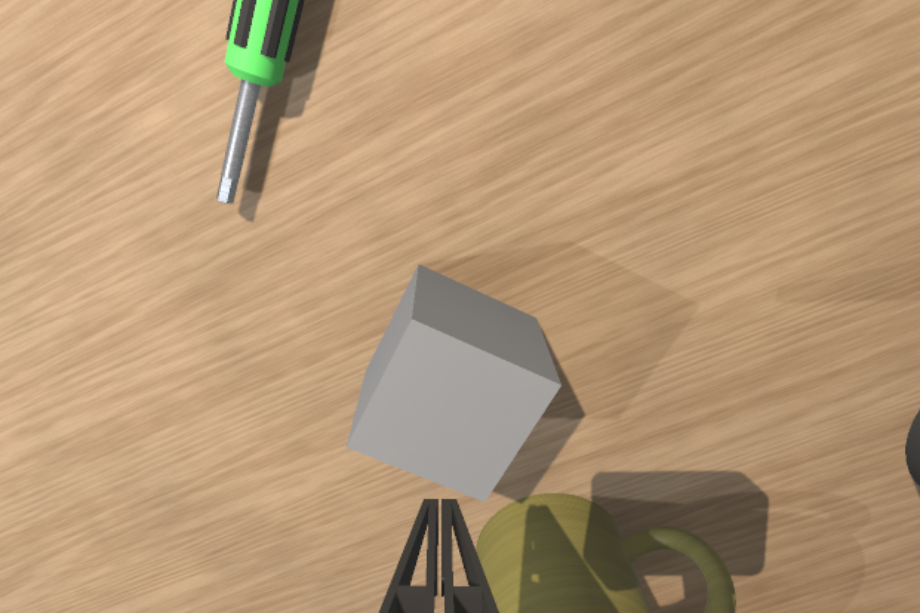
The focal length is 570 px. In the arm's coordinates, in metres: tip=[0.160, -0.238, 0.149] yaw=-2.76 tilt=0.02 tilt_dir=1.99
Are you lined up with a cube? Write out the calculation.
Cube: at (454, 385)
Where the gripper would land: (440, 391)
Offset right in the picture ≈ 0.004 m
Offset up in the picture ≈ 0.003 m
Picture right, in the arm's axes = (cos(yaw), sin(yaw)) = (cos(-2.76), sin(-2.76)) = (-0.928, -0.372)
Picture up, in the arm's axes = (-sin(yaw), cos(yaw)) = (0.372, -0.928)
Move = offset right × picture right + offset up × picture up = 0.004 × (-0.928, -0.372) + 0.003 × (0.372, -0.928) = (-0.003, -0.004) m
New position = tip + move = (0.160, -0.238) + (-0.003, -0.004) = (0.157, -0.242) m
Length of the move = √((-0.003)² + (-0.004)²) = 0.005 m
Lined up (within 0.02 m)? 0.005 < 0.02, so yes
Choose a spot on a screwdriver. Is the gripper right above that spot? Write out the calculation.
Screwdriver: at (265, 14)
Where the gripper would land: (440, 391)
Offset right in the picture ≈ -0.057 m
Offset up in the picture ≈ 0.118 m
Picture right, in the arm's axes = (cos(yaw), sin(yaw)) = (cos(-2.76), sin(-2.76)) = (-0.928, -0.372)
Picture up, in the arm's axes = (-sin(yaw), cos(yaw)) = (0.372, -0.928)
Move = offset right × picture right + offset up × picture up = -0.057 × (-0.928, -0.372) + 0.118 × (0.372, -0.928) = (0.097, -0.088) m
New position = tip + move = (0.160, -0.238) + (0.097, -0.088) = (0.257, -0.326) m
Length of the move = √(0.097² + (-0.088)²) = 0.131 m
Lined up (within 0.02 m)? 0.131 ≥ 0.02, so no
